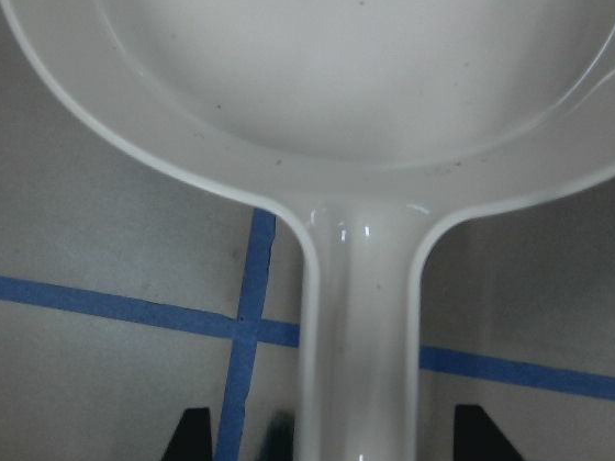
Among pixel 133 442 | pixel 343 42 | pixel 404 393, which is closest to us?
pixel 404 393

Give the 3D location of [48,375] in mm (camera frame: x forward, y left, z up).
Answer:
(205, 107, -60)

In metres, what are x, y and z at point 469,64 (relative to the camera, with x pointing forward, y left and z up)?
(0.186, -0.058, 0.060)

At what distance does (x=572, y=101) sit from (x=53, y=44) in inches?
6.73

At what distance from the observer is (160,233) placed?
19.8 centimetres

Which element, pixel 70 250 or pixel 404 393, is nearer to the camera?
pixel 404 393

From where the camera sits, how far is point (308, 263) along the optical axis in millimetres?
125

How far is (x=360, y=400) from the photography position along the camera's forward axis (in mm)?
120

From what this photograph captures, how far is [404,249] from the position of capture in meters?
0.128

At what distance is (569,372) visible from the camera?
0.206m

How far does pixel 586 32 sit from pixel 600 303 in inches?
3.99

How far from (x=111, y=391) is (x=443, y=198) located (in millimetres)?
154

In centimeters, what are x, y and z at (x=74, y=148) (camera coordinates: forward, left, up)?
(19.3, 8.9, 3.1)

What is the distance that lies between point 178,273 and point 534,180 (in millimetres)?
131

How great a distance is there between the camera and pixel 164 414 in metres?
0.208

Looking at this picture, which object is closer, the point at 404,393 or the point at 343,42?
the point at 404,393

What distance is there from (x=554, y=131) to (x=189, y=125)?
12.7cm

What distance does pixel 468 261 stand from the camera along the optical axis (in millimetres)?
200

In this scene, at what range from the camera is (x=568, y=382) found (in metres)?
0.206

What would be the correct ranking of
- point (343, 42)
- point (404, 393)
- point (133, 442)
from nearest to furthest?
1. point (404, 393)
2. point (343, 42)
3. point (133, 442)

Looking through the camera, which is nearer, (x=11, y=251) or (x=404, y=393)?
(x=404, y=393)

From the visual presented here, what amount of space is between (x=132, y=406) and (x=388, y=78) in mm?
165

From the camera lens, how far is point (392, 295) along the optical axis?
0.124 metres
